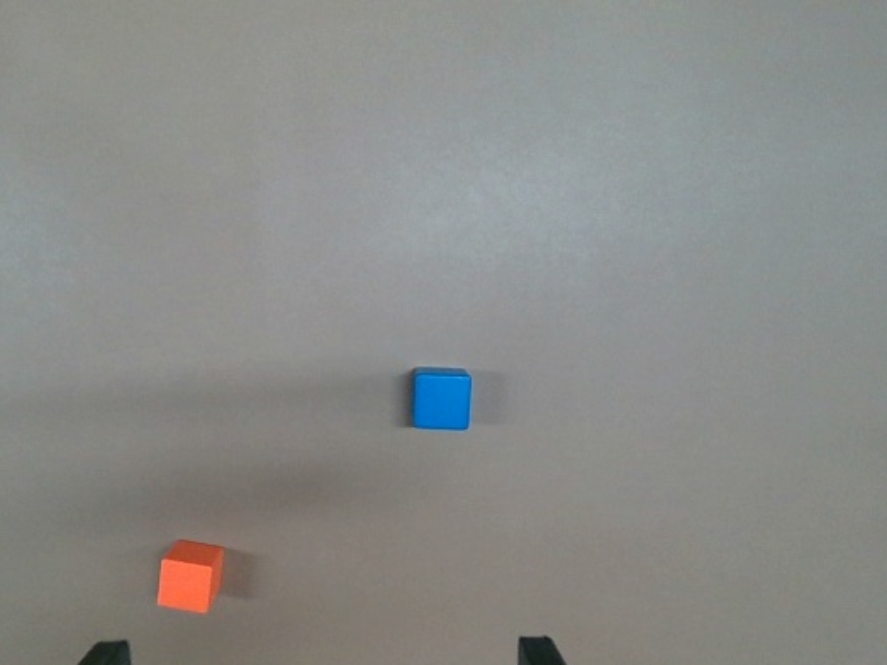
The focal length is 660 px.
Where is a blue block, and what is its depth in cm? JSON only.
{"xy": [441, 389], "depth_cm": 58.4}
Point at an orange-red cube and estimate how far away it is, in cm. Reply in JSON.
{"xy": [189, 586], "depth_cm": 62.8}
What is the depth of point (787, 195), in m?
0.58
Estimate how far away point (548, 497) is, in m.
0.65
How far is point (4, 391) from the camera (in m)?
0.65
